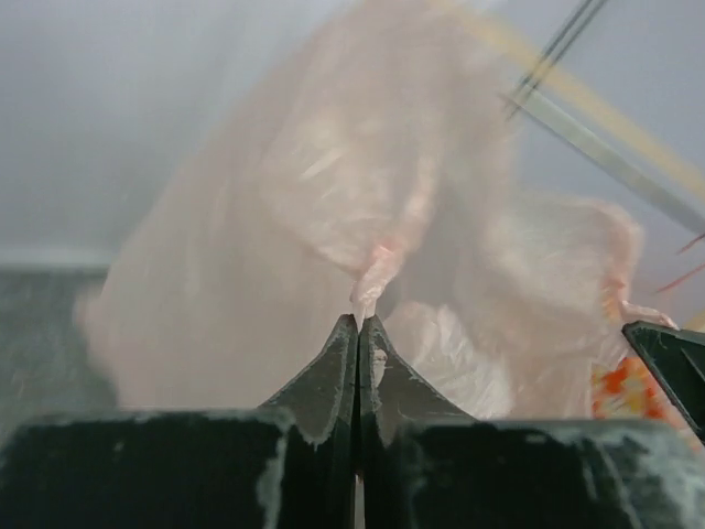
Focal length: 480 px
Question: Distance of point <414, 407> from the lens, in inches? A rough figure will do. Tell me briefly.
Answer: The camera is separated from point <414, 407> by 3 in.

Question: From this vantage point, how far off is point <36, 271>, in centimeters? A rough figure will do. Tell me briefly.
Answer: Relative to the camera, point <36, 271> sits at a depth of 67 cm.

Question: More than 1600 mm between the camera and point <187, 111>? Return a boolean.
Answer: False

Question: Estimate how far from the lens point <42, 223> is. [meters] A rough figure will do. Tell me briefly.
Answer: Seen from the camera, point <42, 223> lies at a depth of 0.70 m.

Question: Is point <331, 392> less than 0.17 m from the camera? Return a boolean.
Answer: True

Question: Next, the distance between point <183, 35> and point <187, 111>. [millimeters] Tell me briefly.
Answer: The segment joining point <183, 35> and point <187, 111> has a length of 108 mm.

